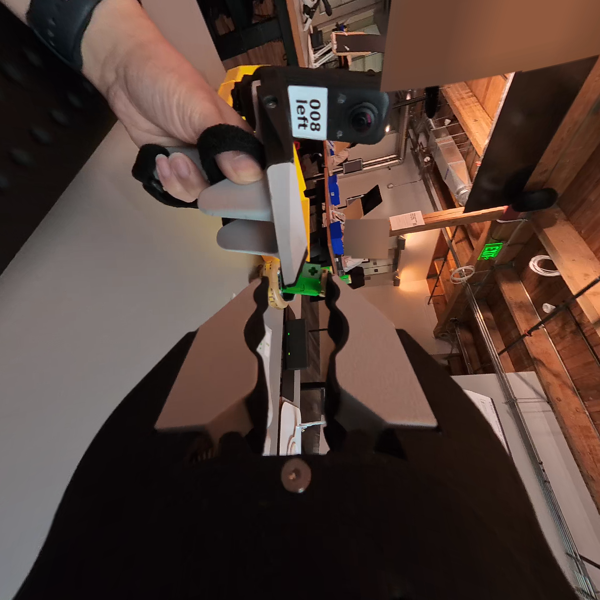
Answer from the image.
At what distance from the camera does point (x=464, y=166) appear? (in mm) It's roughly 4219mm from the lens.
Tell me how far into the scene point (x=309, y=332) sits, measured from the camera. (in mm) 4440mm, roughly.
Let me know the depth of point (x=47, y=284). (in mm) About 166mm.
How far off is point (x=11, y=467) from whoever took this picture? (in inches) 5in, roughly.
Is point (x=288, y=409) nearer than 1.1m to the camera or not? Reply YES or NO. YES
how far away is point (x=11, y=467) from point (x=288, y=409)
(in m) Approximately 0.51m.
